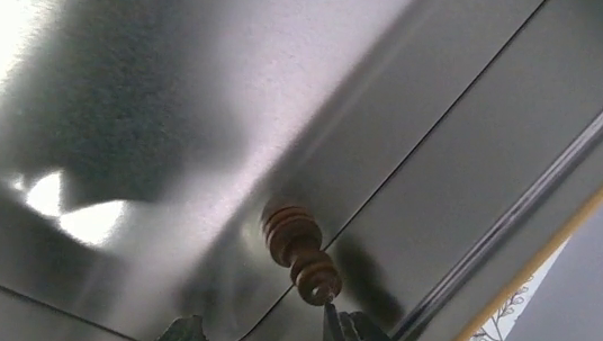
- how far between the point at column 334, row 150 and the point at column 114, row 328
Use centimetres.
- 7.8cm
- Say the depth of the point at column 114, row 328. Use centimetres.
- 13.1cm
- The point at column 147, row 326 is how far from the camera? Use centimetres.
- 13.4cm
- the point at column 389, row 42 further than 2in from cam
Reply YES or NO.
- YES
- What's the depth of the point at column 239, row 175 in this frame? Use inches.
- 4.9in
